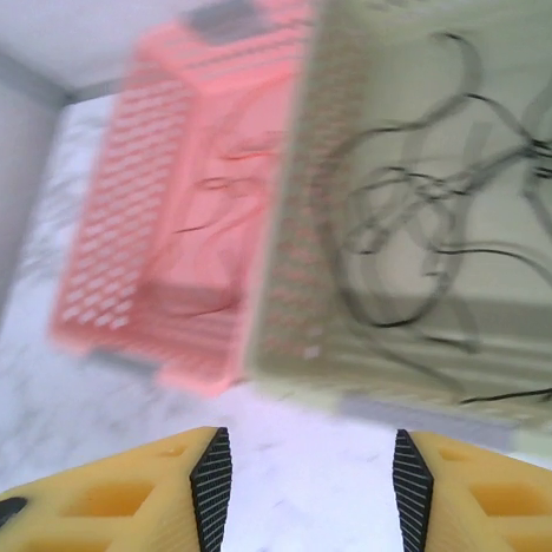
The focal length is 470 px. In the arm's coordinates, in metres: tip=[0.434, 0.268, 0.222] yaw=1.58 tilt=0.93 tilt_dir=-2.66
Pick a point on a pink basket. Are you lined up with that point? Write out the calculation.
Pink basket: pixel (162, 275)
Going straight down, the gripper lands at: (506, 443)
Offset right in the image ≈ -0.291 m
Offset up in the image ≈ 0.150 m
Image right, in the arm's axes = (cos(yaw), sin(yaw)) = (cos(1.58), sin(1.58)) = (-0.009, 1.000)
Image up, in the arm's axes = (-sin(yaw), cos(yaw)) = (-1.000, -0.009)
Move = offset right × image right + offset up × image up = -0.291 × (-0.009, 1.000) + 0.150 × (-1.000, -0.009) = (-0.147, -0.292) m
Goal = tip + move = (0.434, 0.268) + (-0.147, -0.292) = (0.287, -0.024) m
Length of the move = √((-0.147)² + (-0.292)²) = 0.327 m
Lined up (within 0.02 m)? 0.327 ≥ 0.02, so no
